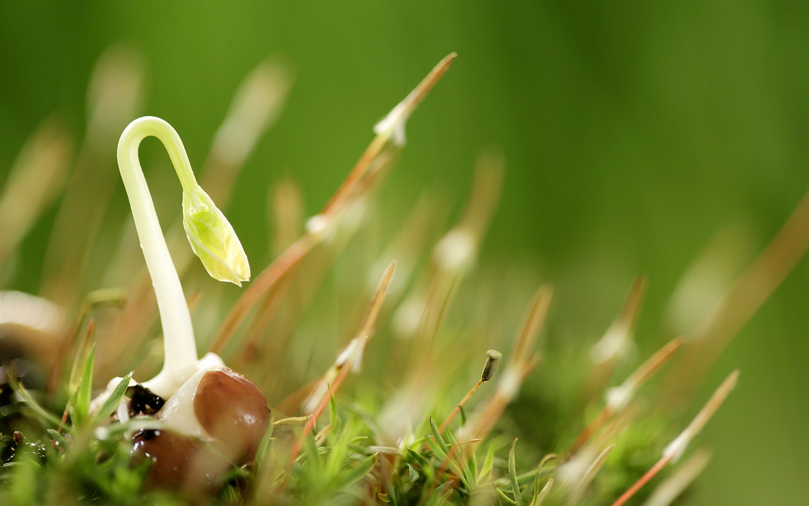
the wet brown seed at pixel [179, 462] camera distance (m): 0.07
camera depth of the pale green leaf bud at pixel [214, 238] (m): 0.08
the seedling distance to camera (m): 0.08
